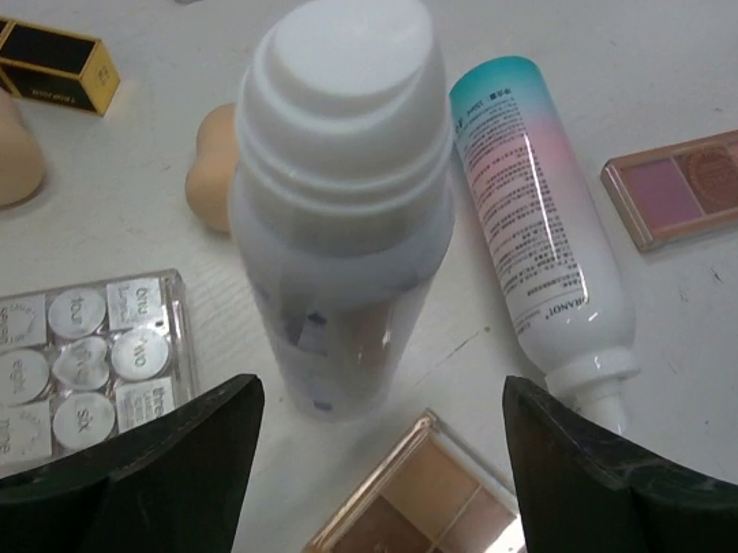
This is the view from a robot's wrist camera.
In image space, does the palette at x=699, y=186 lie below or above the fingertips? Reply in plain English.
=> In the camera image, the palette at x=699, y=186 is above the fingertips.
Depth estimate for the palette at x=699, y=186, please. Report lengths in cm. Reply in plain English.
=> Maybe 25.5 centimetres.
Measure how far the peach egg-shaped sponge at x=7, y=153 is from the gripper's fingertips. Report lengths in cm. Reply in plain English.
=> 17.2 centimetres in a straight line.
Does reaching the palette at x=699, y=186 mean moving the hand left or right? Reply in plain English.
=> Right, I think.
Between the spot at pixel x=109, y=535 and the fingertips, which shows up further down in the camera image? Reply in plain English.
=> In the camera image, the spot at pixel x=109, y=535 appears further down.
